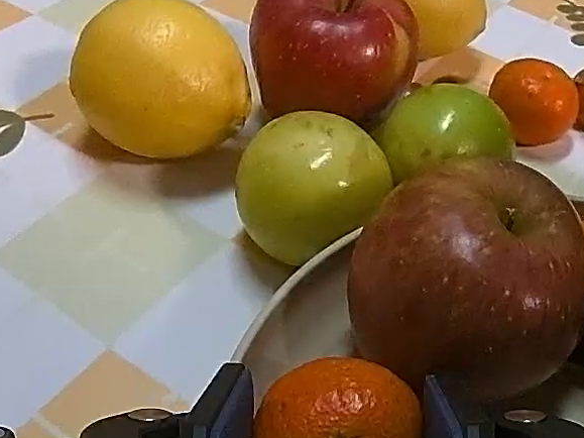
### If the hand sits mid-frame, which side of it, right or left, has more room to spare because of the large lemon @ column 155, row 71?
right

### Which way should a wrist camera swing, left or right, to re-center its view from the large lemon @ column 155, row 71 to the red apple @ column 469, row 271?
right

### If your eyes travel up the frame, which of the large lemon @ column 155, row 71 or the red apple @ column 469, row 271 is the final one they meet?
the large lemon

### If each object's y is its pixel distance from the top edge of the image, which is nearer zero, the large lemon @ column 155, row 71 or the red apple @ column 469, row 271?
the large lemon

